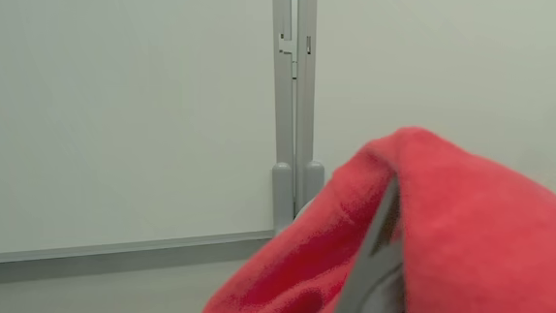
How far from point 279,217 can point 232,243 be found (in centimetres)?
15.0

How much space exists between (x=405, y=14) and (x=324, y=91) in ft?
0.747

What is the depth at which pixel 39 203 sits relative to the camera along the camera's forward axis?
1031 millimetres

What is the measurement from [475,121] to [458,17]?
241 millimetres

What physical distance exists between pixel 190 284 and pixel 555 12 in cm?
96.8

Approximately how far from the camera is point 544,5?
923 millimetres

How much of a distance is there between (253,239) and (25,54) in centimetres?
54.2

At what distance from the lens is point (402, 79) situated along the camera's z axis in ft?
3.193

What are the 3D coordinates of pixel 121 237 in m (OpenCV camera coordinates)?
(-0.303, 0.163, 1.073)

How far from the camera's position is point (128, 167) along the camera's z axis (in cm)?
101.6

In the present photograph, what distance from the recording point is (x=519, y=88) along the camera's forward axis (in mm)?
991

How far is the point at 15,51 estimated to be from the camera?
92.5 centimetres

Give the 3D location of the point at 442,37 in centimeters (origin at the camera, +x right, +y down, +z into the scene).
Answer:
(33.8, -25.2, 94.2)

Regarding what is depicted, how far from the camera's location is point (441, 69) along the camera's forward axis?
96.8cm

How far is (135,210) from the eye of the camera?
3.453ft

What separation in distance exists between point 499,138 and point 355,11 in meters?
0.454

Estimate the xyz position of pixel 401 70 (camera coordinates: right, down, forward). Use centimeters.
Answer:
(25.4, -18.2, 96.5)

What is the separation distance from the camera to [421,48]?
3.113ft
